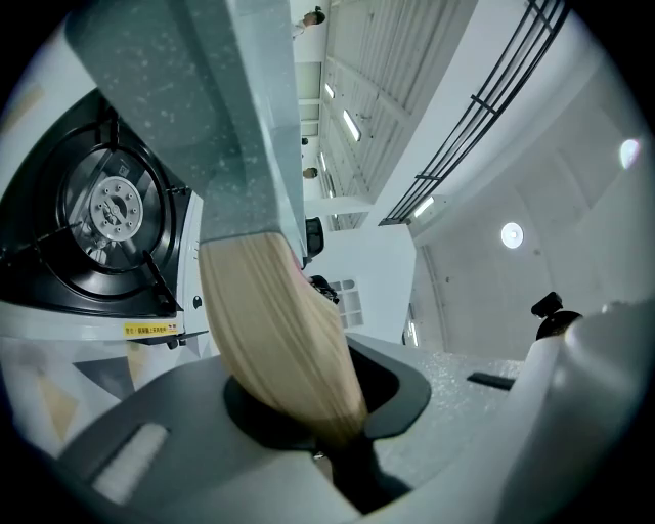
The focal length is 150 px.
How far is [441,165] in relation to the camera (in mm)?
2003

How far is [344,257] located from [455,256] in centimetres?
352.4

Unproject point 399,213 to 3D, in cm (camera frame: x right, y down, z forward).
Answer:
(179.0, -115.1, 351.7)

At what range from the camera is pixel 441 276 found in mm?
4547

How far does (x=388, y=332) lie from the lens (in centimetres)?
305.7

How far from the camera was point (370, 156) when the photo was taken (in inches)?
111.23

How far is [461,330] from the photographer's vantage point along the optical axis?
3.729 meters

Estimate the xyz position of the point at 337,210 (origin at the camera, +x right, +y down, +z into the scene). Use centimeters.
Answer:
(18.4, -89.2, 268.8)

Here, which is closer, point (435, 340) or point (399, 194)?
point (399, 194)

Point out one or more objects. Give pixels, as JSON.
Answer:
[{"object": "handle", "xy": [280, 326]}, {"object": "stove burner", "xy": [112, 210]}]

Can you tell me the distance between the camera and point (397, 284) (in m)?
3.367

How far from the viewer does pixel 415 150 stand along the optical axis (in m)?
1.550

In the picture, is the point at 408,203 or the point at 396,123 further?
the point at 408,203

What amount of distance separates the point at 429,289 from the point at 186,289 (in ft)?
20.511

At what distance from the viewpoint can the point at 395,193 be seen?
2.435 metres

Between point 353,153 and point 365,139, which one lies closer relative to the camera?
point 365,139

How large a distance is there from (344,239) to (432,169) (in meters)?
2.203

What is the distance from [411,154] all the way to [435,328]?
557.3 cm
